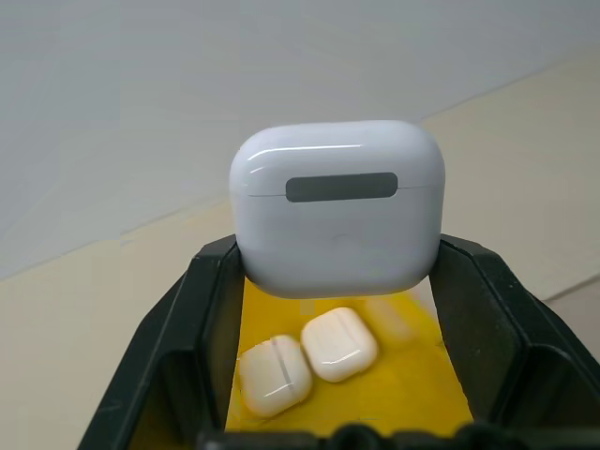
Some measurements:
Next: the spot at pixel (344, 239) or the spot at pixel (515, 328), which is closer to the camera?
The spot at pixel (515, 328) is nearer.

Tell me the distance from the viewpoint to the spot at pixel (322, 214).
The depth is 0.082 m.

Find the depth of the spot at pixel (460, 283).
Its depth is about 0.079 m.

